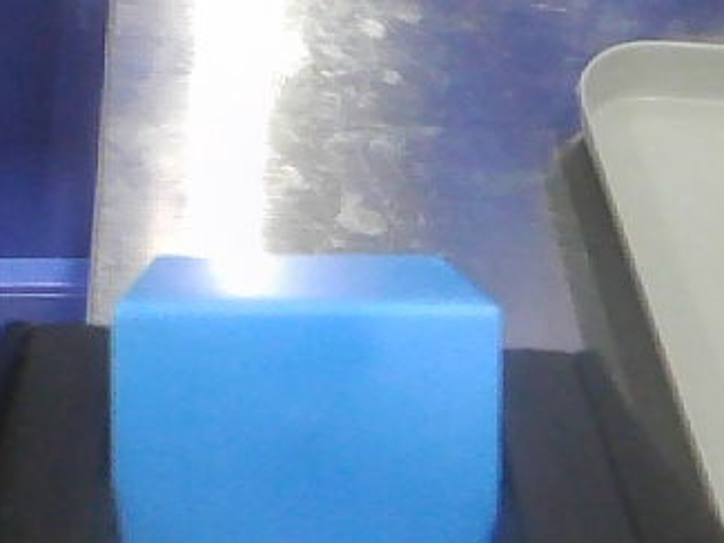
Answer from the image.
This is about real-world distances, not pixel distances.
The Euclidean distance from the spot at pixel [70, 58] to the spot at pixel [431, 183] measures 86.3 centimetres.
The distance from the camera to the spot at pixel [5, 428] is 10.0 centimetres.
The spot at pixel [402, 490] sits 9.8 centimetres from the camera.
